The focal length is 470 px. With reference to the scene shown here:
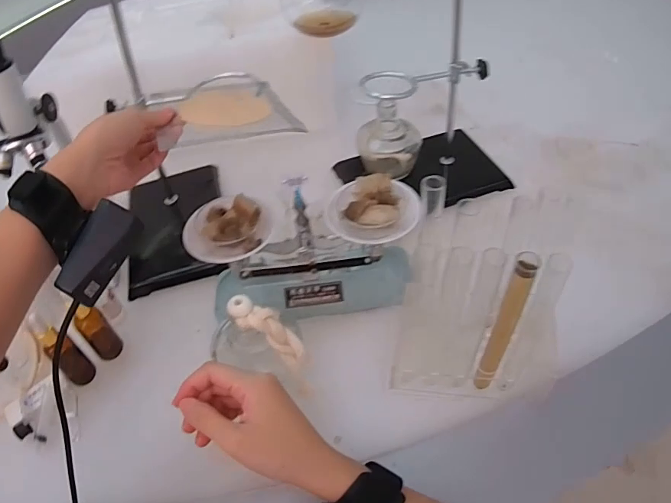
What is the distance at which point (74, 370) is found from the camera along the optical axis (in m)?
0.397

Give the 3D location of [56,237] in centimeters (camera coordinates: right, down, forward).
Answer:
(-18.1, -0.4, 26.9)

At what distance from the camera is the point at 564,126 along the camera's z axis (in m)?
0.625

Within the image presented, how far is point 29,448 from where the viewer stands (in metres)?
0.353

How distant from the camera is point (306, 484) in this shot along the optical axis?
0.269 meters

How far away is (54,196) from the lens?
0.863 ft

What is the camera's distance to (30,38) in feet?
2.946

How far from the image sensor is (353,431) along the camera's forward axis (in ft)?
1.208

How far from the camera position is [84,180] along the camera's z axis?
0.288 m

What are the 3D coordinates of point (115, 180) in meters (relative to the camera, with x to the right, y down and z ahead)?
(-0.161, -0.050, 0.316)

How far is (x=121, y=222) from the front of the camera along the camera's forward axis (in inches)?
11.25

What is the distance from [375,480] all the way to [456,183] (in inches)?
14.77

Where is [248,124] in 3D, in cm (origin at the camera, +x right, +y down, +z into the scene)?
(-7.3, -10.7, 38.3)
